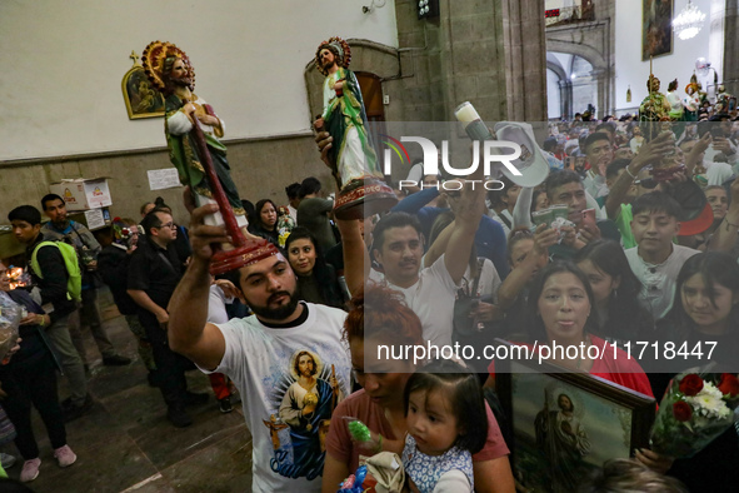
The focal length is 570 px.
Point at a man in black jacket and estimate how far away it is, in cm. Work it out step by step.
Pixel: (58, 300)
Opposite edges: (28, 205), (83, 413)
Span in pixels = sqrt((83 - 28)^2 + (413 - 205)^2) = 215 px
True span: about 171.9 cm
Depth = focal length * true span / span in pixels = 570 * 171.9 / 215 = 455.7 cm
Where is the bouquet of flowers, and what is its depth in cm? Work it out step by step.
Pixel: (694, 413)
Opposite edges: (657, 452), (732, 374)
Span in pixels = sqrt((732 - 657)^2 + (452 - 374)^2) = 108 px
True span: about 26.1 cm
Depth = focal length * true span / span in pixels = 570 * 26.1 / 108 = 137.8 cm
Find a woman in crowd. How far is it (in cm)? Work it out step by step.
Pixel: (575, 329)
Opposite edges: (538, 274), (670, 462)
Span in pixels = sqrt((670 - 538)^2 + (462 - 274)^2) = 230 px
True span: about 60.3 cm
Depth = focal length * true span / span in pixels = 570 * 60.3 / 230 = 149.4 cm
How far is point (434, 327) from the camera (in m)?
1.602
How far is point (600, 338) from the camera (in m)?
1.478
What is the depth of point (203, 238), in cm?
166.5
